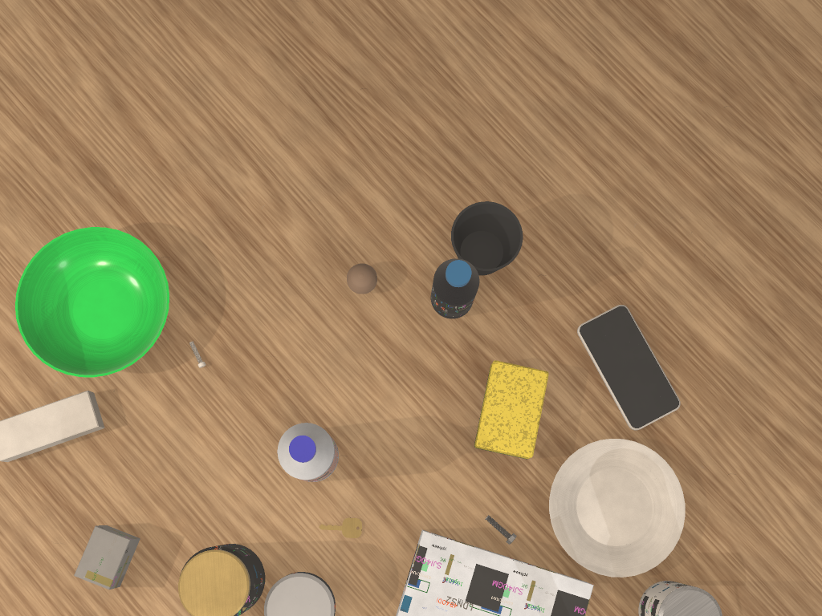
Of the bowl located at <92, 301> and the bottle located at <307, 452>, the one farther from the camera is the bowl.
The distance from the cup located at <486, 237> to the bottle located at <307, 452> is 39 centimetres.
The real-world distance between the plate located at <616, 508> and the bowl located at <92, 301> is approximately 72 centimetres.
